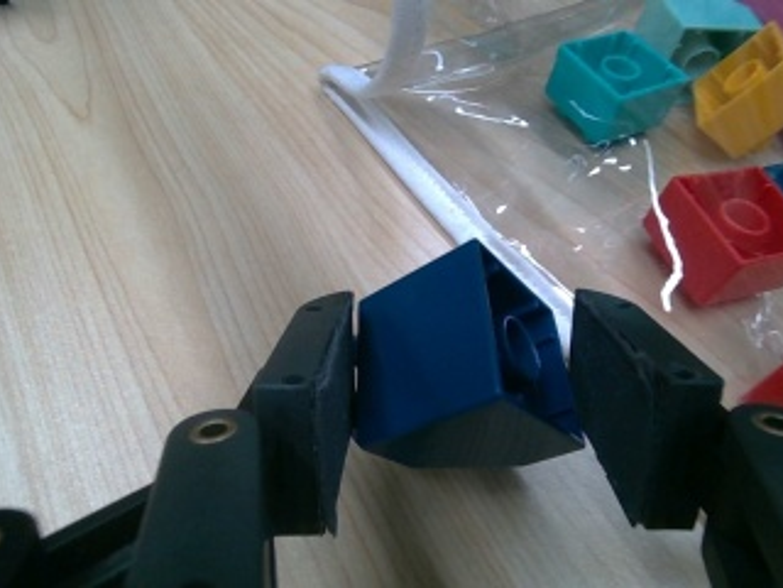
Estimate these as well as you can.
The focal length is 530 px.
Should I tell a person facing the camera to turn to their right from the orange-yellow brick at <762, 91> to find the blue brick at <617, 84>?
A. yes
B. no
A
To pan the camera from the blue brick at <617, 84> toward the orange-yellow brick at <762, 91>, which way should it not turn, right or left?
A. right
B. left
B
